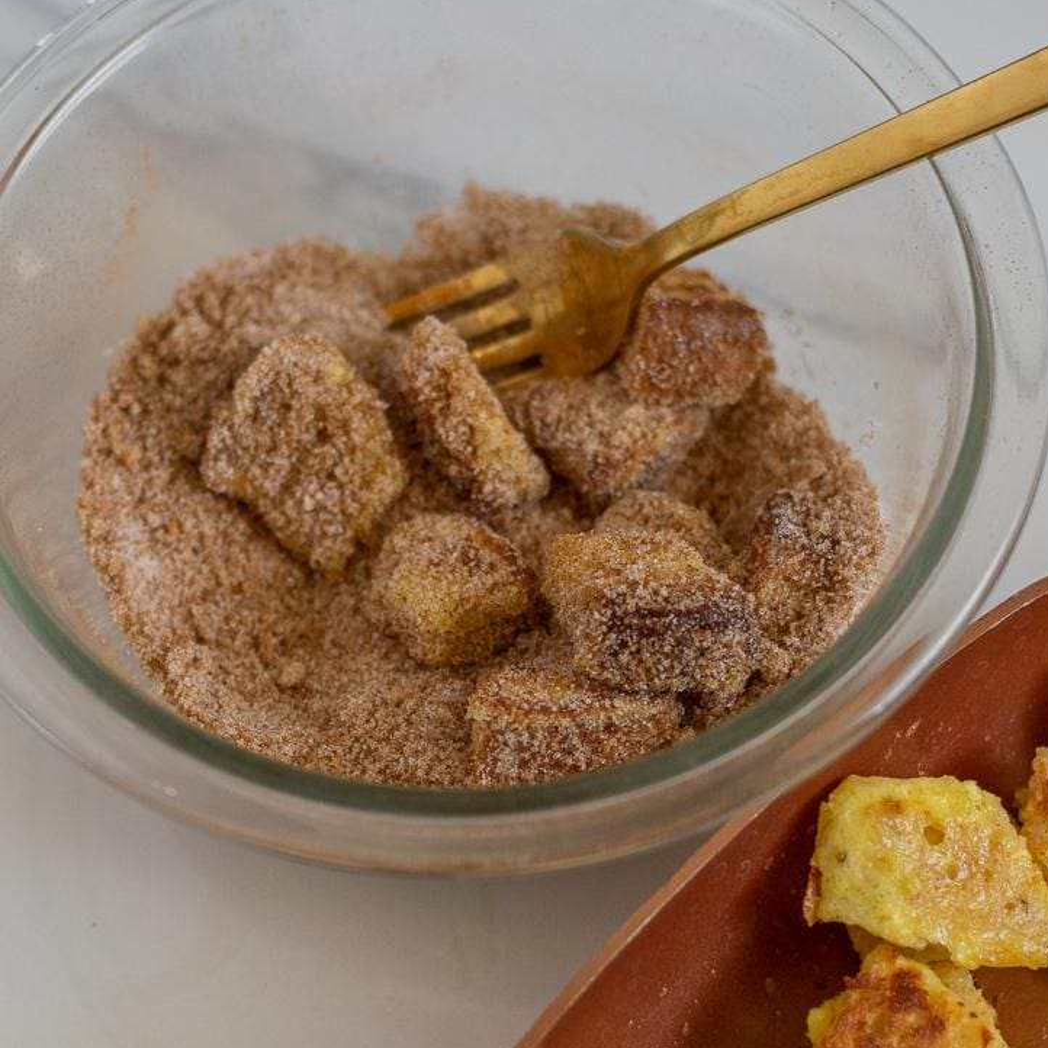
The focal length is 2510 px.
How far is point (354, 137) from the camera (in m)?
0.54
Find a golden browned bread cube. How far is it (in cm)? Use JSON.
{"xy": [932, 873], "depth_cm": 44.3}
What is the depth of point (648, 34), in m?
0.51
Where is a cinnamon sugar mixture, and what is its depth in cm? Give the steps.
Pixel: (462, 514)
Endpoints: (86, 486), (880, 549)
Size in pixels = sqrt((880 - 86)^2 + (549 - 486)^2) = 796 px
Physical size: about 15.2 cm
Distance = focal length * physical size / size in pixels = 2510 * 15.2 / 796 = 47.9 cm
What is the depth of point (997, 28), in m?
0.57
